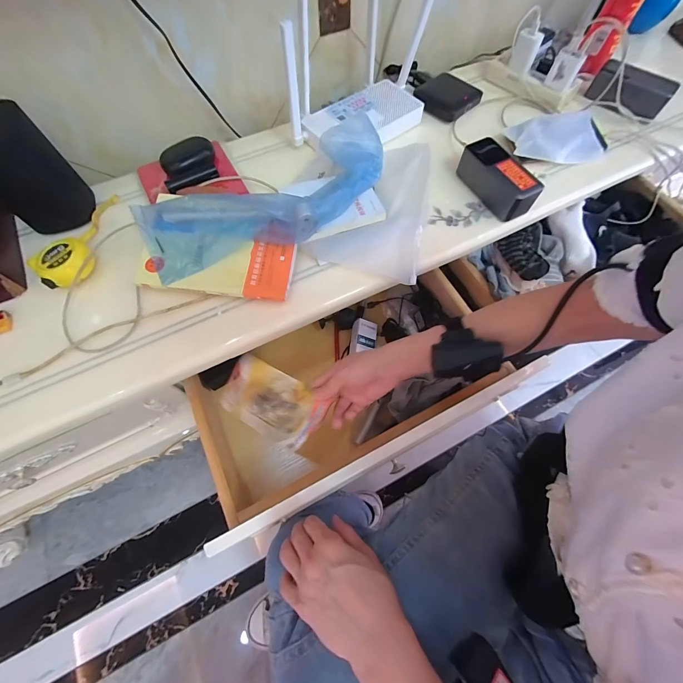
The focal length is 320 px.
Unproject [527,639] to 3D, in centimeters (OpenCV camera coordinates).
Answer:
(18.2, 29.1, 30.9)

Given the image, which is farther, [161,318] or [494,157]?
[494,157]

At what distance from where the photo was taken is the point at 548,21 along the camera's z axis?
2.361 feet

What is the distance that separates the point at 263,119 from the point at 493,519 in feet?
2.513

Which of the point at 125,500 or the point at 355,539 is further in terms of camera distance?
the point at 125,500

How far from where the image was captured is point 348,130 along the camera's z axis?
0.454m

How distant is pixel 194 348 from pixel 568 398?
970mm

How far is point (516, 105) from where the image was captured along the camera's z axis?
617mm

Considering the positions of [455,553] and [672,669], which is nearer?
[672,669]

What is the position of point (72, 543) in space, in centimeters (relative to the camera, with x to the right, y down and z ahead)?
(-64.7, 48.4, 75.8)

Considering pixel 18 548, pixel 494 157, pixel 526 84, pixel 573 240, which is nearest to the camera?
pixel 494 157

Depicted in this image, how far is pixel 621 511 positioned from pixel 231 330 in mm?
409

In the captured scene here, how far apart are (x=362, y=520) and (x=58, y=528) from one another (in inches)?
30.09

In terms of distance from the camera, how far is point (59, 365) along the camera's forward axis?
40.1 centimetres

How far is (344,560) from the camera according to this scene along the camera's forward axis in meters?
0.270

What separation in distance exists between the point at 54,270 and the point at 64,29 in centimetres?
32.8

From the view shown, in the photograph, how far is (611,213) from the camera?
622 mm

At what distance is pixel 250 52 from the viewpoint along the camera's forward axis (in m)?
0.543

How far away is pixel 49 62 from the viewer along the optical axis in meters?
0.452

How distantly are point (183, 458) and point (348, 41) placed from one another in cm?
99.4

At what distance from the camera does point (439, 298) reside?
59.2 cm

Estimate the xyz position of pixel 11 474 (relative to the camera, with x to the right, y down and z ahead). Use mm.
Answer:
(-497, 201, 477)

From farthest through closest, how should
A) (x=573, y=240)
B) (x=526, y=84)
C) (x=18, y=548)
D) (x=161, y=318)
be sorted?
(x=18, y=548) → (x=526, y=84) → (x=573, y=240) → (x=161, y=318)
